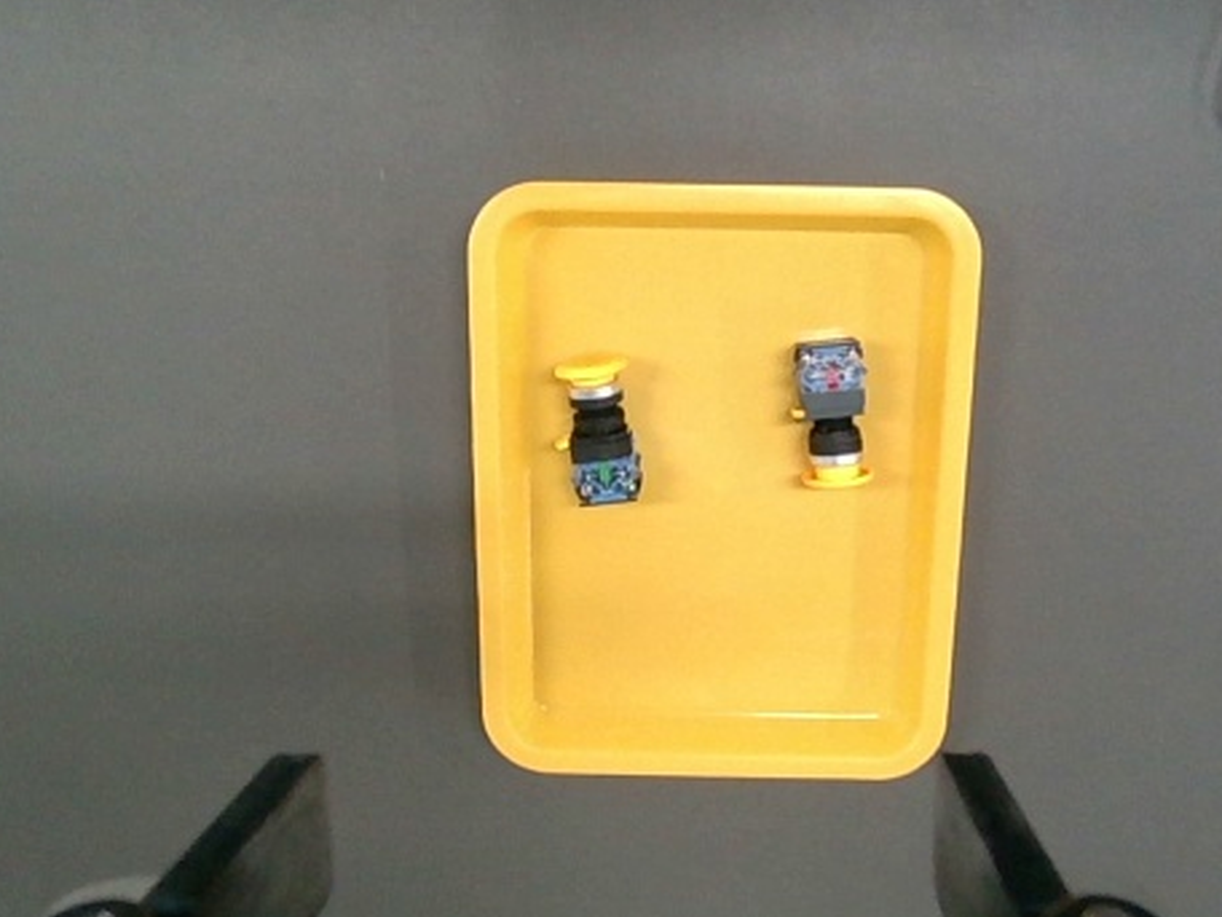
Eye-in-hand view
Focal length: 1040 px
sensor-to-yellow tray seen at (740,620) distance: 60.6 cm
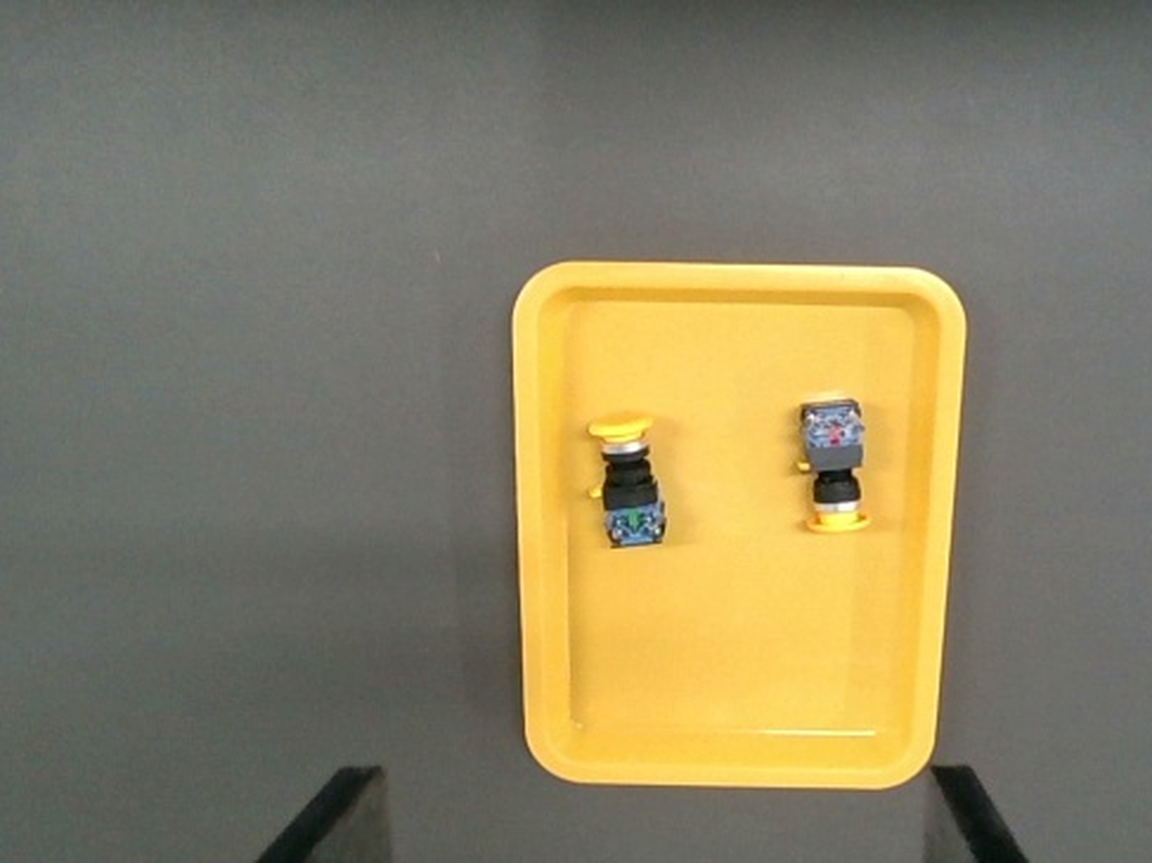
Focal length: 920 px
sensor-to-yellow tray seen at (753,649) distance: 60.6 cm
